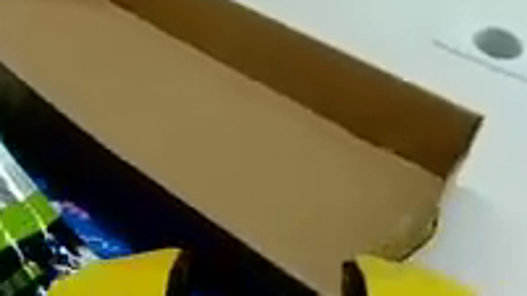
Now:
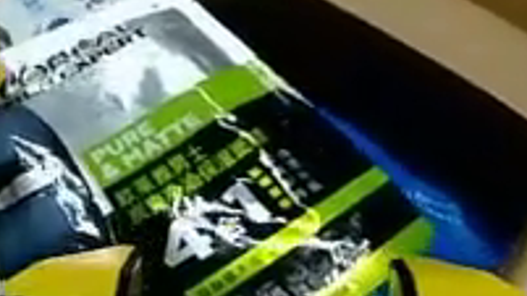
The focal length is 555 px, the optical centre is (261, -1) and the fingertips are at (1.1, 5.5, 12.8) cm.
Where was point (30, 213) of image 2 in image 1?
out of view
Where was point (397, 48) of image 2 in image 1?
[156, 189]
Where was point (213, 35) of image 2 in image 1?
[3, 169]
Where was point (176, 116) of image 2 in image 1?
out of view
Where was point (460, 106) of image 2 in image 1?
[215, 241]
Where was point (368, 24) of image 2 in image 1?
[132, 164]
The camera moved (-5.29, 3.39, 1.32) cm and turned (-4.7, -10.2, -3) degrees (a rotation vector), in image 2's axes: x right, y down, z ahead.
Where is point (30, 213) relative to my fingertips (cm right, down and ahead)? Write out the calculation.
Match in image 1: out of view, so can't triangulate
Depth by eye ≈ 15.3 cm
Right of the camera ≈ -7.2 cm
Down from the camera ≈ 6.7 cm
Offset = (right, down, depth) - fingertips = (-7.2, 6.7, 15.3) - (1.1, 5.5, 12.8) = (-8.3, 1.2, 2.5) cm
Between the fingers? no
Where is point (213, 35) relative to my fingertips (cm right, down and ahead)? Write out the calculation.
Match in image 1: (3, 169)
Lens distortion: too large to triangulate
Depth by eye ≈ 21.8 cm
Right of the camera = (x - centre x) · depth / focal length = (213 - 261) · 21.8 / 555 = -1.9 cm
Down from the camera = (y - centre y) · depth / focal length = (35 - (-1)) · 21.8 / 555 = 1.4 cm
Offset = (right, down, depth) - fingertips = (-1.9, 1.4, 21.8) - (1.1, 5.5, 12.8) = (-3.0, -4.1, 9.0) cm
Between the fingers? no
